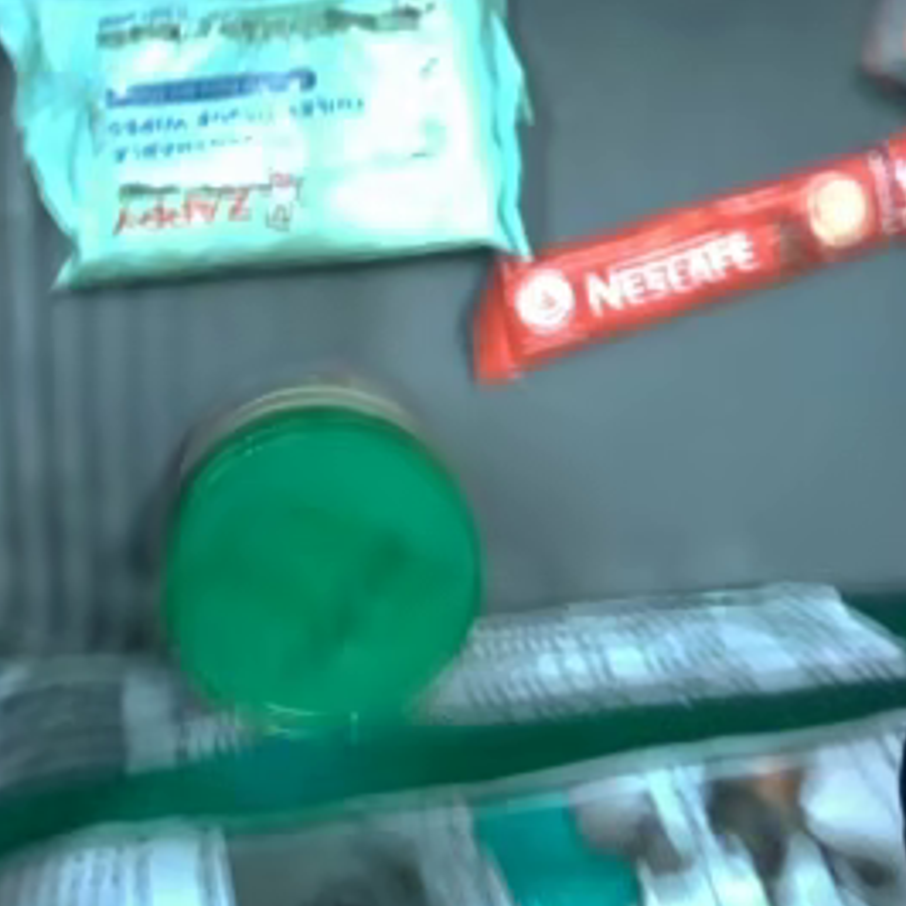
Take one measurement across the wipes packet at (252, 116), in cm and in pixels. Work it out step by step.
Real span: about 12.1 cm
Edge pixels: (26, 145), (522, 82)
Span in the image = sqrt((522 - 26)^2 + (145 - 82)^2) = 500 px
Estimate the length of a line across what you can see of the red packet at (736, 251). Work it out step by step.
Real span: about 2.6 cm
Edge pixels: (719, 199), (749, 290)
Span in the image = sqrt((749 - 719)^2 + (290 - 199)^2) = 96 px
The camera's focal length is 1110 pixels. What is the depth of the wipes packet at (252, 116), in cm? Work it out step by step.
Depth = focal length * real span / span in the image = 1110 * 12.1 / 500 = 26.9 cm
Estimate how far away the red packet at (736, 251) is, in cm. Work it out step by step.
Depth = focal length * real span / span in the image = 1110 * 2.6 / 96 = 30.1 cm
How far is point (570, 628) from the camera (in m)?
0.290
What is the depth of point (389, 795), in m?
0.216
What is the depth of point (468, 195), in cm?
27.2
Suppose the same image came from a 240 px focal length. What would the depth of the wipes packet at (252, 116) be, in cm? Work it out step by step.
Depth = focal length * real span / span in the image = 240 * 12.1 / 500 = 5.8 cm
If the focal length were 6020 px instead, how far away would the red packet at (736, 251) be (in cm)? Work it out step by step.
Depth = focal length * real span / span in the image = 6020 * 2.6 / 96 = 163.0 cm
